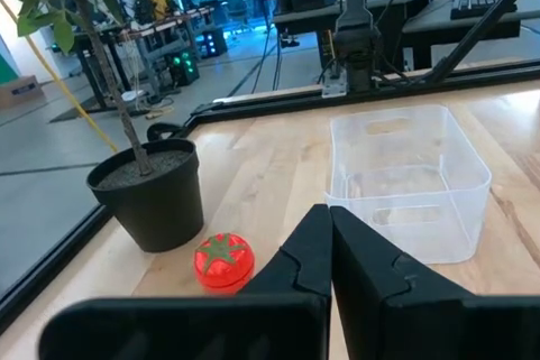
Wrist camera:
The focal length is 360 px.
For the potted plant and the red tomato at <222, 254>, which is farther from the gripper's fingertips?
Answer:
the potted plant
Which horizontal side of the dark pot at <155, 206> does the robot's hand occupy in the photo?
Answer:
right
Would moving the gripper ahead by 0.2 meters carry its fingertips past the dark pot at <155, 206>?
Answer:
no
